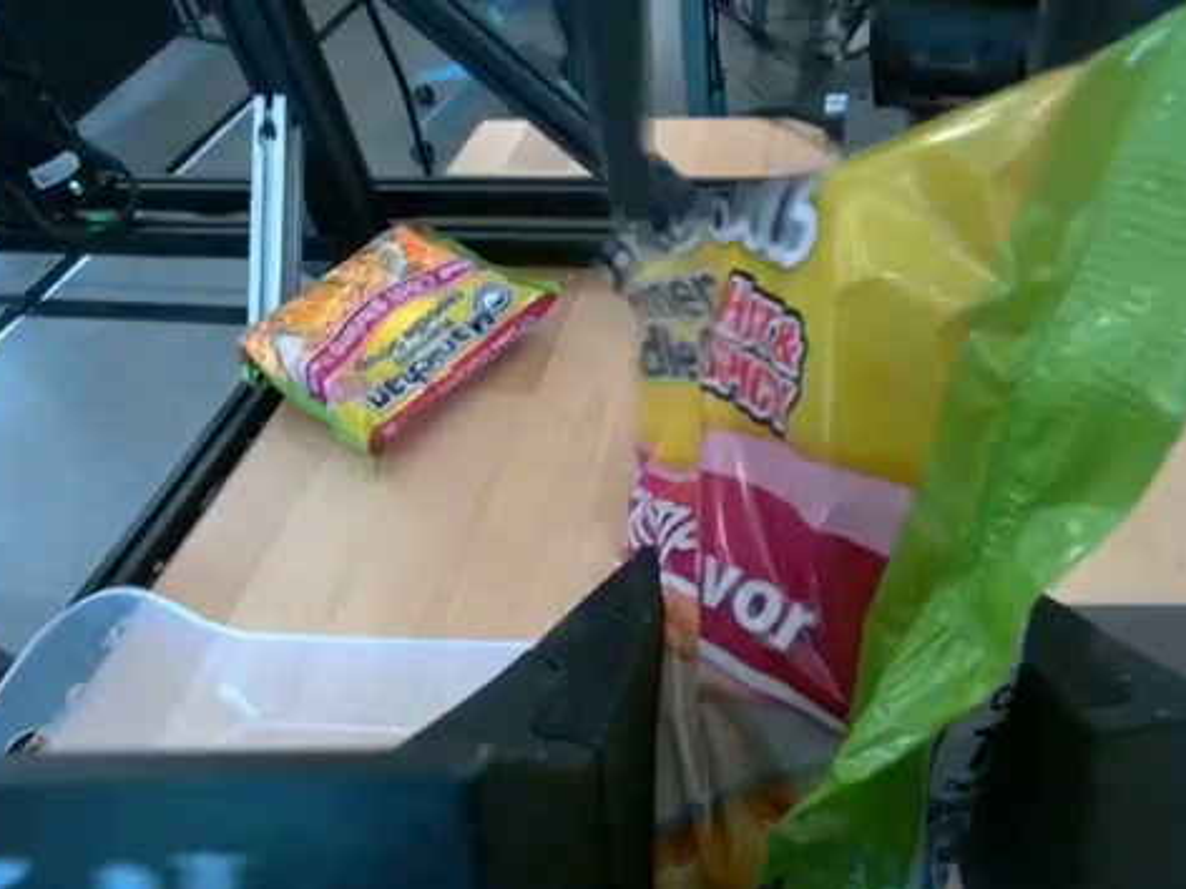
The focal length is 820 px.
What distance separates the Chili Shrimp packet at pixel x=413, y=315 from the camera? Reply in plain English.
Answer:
From the lens, the Chili Shrimp packet at pixel x=413, y=315 is about 41.9 centimeters away.
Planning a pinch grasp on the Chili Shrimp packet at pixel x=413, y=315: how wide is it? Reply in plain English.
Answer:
The real-world width of the Chili Shrimp packet at pixel x=413, y=315 is close to 11.8 centimeters.
